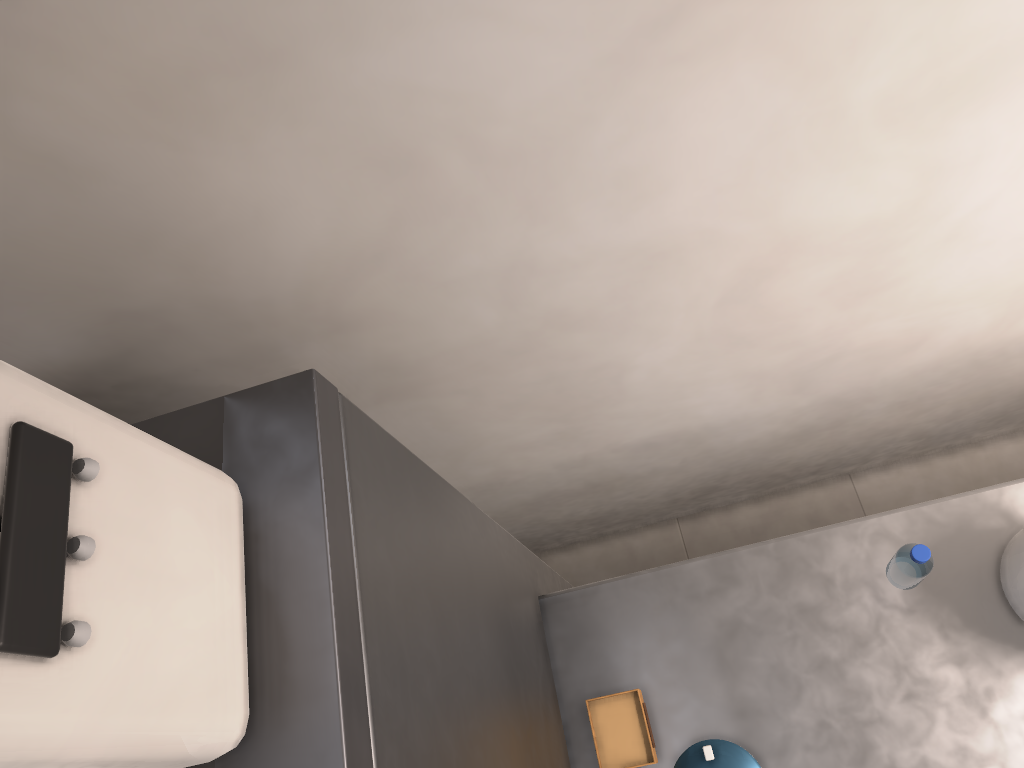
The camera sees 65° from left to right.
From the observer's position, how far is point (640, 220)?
125.1cm

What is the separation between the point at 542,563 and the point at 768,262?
103.1 cm

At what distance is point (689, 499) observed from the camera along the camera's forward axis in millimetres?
2672

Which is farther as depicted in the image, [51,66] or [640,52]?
[640,52]

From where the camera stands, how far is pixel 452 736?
1.14 meters

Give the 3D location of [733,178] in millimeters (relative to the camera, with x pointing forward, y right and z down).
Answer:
(1200, 329, -305)

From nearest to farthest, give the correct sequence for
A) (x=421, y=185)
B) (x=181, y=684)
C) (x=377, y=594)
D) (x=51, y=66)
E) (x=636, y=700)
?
(x=181, y=684) < (x=51, y=66) < (x=377, y=594) < (x=421, y=185) < (x=636, y=700)

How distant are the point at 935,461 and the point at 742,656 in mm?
1340

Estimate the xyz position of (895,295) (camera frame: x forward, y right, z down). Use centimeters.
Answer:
(163.2, 77.4, -17.9)

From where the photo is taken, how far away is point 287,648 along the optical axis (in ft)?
2.92

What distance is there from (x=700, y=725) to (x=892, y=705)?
0.39 metres

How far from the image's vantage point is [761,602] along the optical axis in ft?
5.90

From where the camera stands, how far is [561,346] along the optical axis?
1569 mm

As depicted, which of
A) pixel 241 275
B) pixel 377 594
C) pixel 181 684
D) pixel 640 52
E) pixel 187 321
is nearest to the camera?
pixel 181 684

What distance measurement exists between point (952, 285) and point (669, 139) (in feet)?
2.88

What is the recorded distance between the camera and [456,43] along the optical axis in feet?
2.94

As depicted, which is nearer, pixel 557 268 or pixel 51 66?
pixel 51 66

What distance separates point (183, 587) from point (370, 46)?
1.965ft

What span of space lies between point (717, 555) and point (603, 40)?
1277 millimetres

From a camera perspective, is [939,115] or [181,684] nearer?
[181,684]

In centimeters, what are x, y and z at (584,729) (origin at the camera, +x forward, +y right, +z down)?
(179.3, 16.1, 76.6)

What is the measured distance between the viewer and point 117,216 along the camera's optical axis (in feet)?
3.42

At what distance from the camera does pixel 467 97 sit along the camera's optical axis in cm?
96.9
